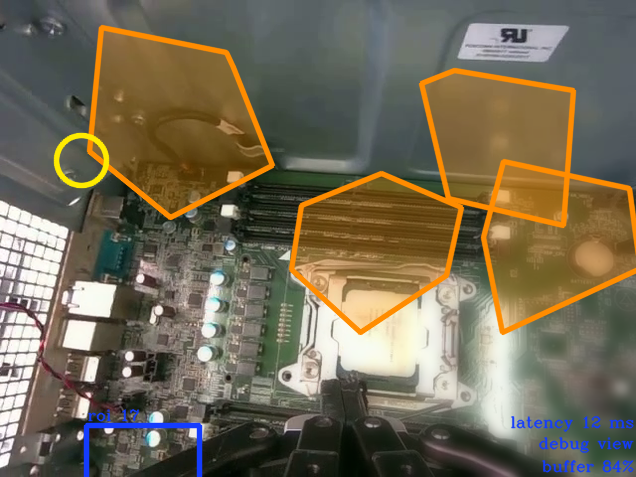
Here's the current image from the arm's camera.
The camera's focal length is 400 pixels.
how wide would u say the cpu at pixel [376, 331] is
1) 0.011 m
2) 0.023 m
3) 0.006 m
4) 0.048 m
4)
